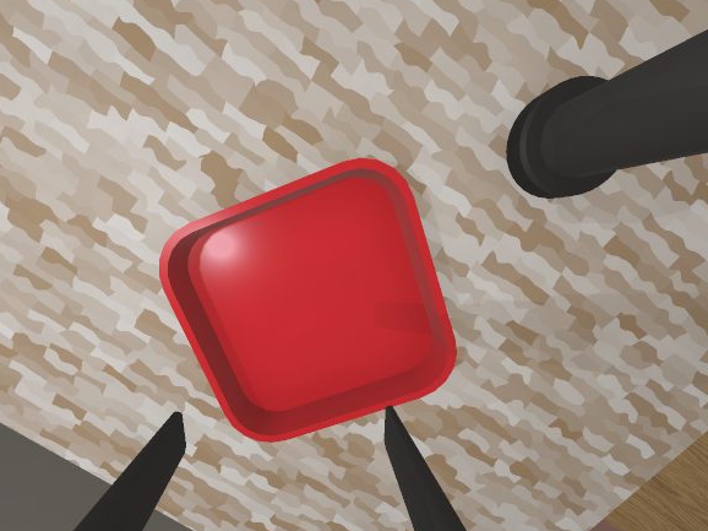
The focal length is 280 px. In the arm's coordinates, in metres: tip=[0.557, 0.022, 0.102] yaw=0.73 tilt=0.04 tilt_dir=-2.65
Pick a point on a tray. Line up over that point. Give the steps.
Tray: at (312, 302)
Where the gripper would land: (307, 304)
Offset right in the picture ≈ 0.006 m
Offset up in the picture ≈ 0.002 m
Picture right, in the arm's axes = (cos(yaw), sin(yaw)) = (cos(0.73), sin(0.73)) = (0.745, 0.667)
Picture up, in the arm's axes = (-sin(yaw), cos(yaw)) = (-0.667, 0.745)
Move = offset right × picture right + offset up × picture up = 0.006 × (0.745, 0.667) + 0.002 × (-0.667, 0.745) = (0.003, 0.005) m
New position = tip + move = (0.557, 0.022) + (0.003, 0.005) = (0.560, 0.027) m
Distance to move = √(0.003² + 0.005²) = 0.006 m
Lined up already (within 0.02 m)? 0.006 < 0.02, so yes
